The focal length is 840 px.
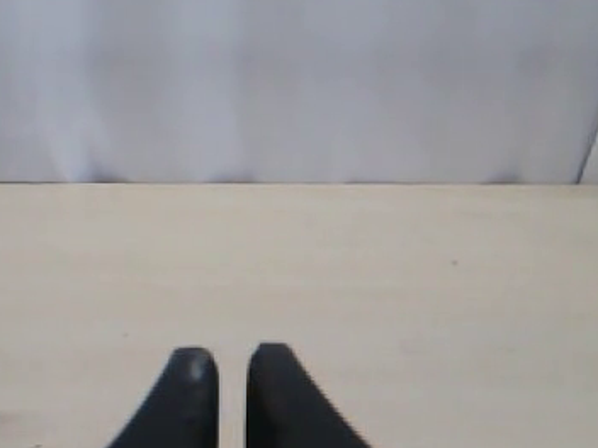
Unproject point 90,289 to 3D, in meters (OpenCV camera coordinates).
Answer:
(-0.141, 0.045, 0.557)

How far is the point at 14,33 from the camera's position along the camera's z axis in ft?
2.10

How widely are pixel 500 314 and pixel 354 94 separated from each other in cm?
23.0

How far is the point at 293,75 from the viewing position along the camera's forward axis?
0.69 metres

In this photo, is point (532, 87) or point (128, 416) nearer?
point (128, 416)

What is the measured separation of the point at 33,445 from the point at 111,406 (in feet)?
0.16

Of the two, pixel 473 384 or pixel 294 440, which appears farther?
pixel 473 384

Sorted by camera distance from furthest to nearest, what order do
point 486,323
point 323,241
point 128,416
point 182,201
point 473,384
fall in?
point 182,201 > point 323,241 > point 486,323 > point 473,384 > point 128,416

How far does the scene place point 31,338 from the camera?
50.2cm

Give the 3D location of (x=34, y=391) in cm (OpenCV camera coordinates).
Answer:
(-14.7, 9.4, 45.6)

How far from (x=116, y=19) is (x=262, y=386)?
588 mm

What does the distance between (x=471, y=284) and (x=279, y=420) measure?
1.701ft

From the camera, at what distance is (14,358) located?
48.2cm

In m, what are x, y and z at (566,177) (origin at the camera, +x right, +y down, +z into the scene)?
(0.229, -0.041, 0.761)

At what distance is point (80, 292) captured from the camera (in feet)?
1.81

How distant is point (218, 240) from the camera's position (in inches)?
24.91

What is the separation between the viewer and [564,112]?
2.392 feet

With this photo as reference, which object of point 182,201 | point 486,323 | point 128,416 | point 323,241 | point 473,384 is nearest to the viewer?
point 128,416

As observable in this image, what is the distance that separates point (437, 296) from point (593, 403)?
12.5cm

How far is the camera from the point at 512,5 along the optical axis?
2.221ft

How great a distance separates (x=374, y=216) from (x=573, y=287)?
15.9 cm

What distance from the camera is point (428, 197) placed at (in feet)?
2.37
